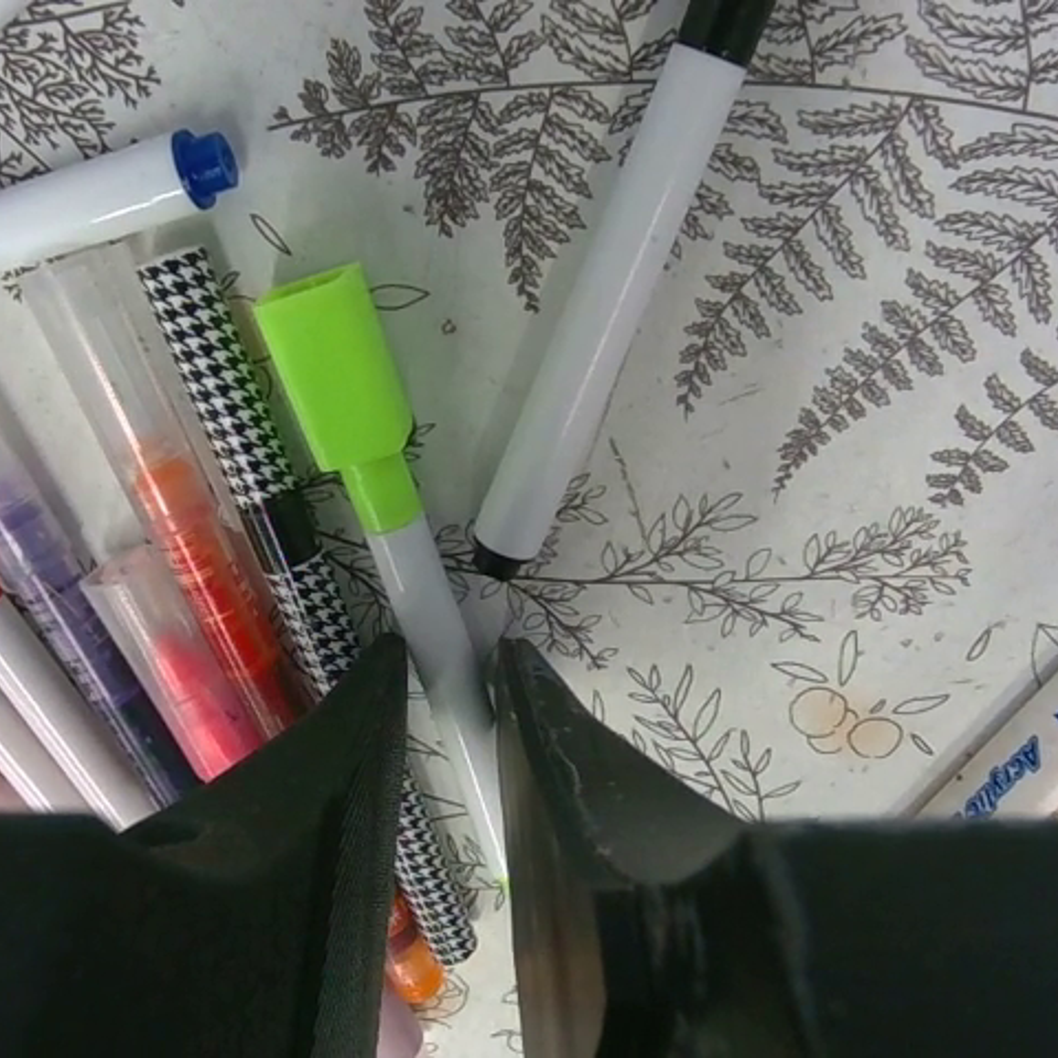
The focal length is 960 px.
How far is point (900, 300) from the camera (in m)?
0.122
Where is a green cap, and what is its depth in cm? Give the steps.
Position in the image: (320, 329)
Edge pixels: (304, 281), (392, 531)
Size in the image = sqrt((392 - 304)^2 + (531 - 281)^2) = 265 px
Real size ≈ 3.5 cm
Distance from the camera = focal length * real size / size in the image = 960 * 3.5 / 265 = 12.7 cm
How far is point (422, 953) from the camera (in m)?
0.176
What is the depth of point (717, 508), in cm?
13.7
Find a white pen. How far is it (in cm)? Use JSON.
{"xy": [631, 236], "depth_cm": 11.7}
